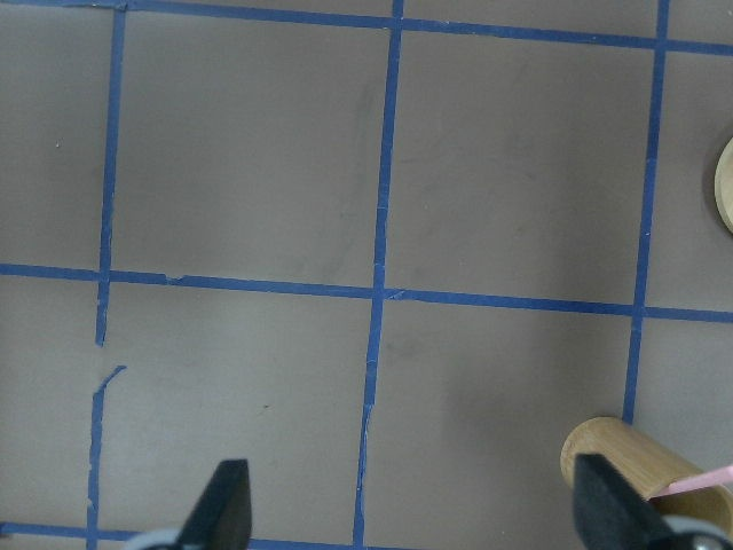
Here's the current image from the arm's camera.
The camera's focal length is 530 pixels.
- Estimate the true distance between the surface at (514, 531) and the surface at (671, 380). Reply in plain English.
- As the crow flies, the surface at (514, 531) to the surface at (671, 380) is 20.0cm.
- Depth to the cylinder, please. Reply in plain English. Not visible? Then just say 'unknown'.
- Seen from the camera, the cylinder lies at a depth of 40.0cm.
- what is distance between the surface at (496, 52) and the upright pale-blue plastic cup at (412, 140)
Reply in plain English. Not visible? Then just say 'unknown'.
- unknown
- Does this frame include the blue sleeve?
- no
